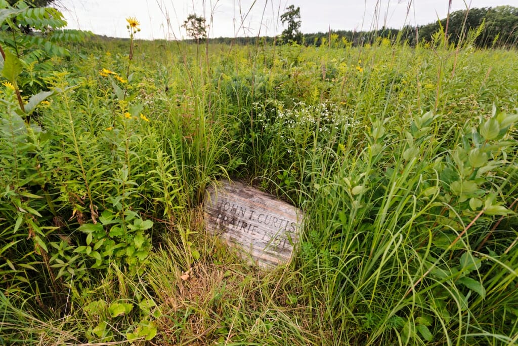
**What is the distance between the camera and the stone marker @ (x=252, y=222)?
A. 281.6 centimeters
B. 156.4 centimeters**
B

